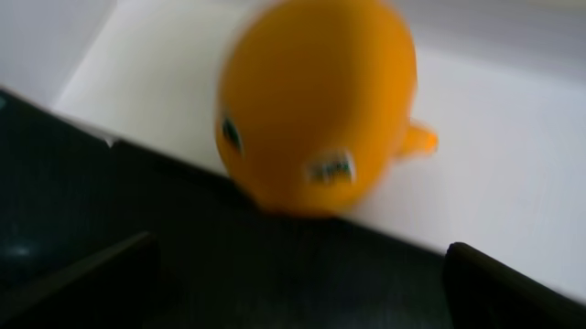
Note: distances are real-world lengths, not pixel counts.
The vector from the spot at [233, 306] to the spot at [552, 79] has a length of 29.6 centimeters.
The picture puts the spot at [94, 118] at a depth of 22.7 centimeters.
Along the camera's viewing axis, the spot at [211, 49] is 23.2 centimeters out.
The nearer to the camera, of the spot at [70, 224] and the spot at [519, 223], is the spot at [519, 223].
The depth at the spot at [233, 306] is 26.1 centimeters.
The spot at [552, 79] sits 19.6 centimeters from the camera.
From where the picture was taken, the spot at [170, 111] is about 22.0 centimeters away.
